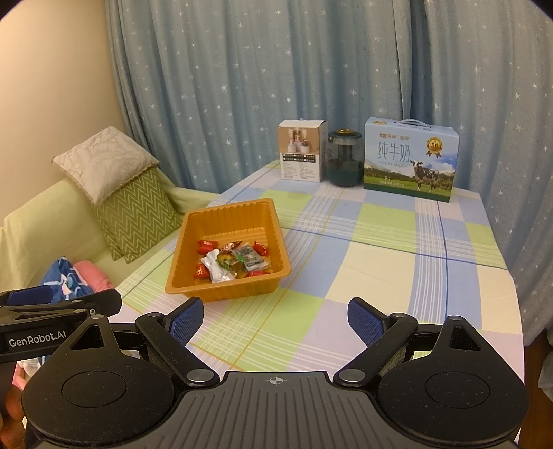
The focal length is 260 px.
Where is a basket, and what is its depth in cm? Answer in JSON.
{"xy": [248, 222], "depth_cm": 62.7}
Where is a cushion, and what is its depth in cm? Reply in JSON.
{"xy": [108, 159], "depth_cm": 101.9}
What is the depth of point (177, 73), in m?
1.044
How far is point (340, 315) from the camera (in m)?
0.405
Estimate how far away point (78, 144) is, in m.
1.094
